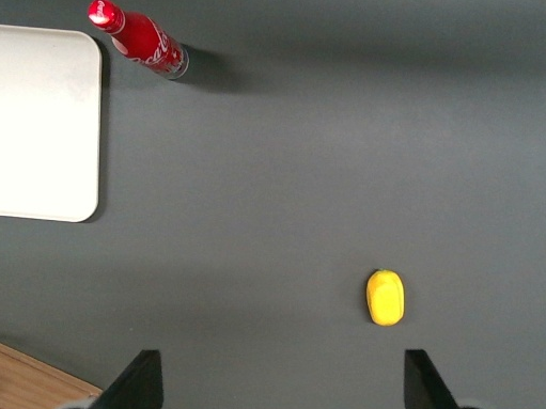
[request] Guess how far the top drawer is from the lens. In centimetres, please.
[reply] not in this picture
[request] distance from camera to pixel column 518, row 19, in centimetres?
[reply] 54.1 cm
[request] Point to a bottle, then give the depth in centimetres.
[reply] column 150, row 43, 47.3 cm
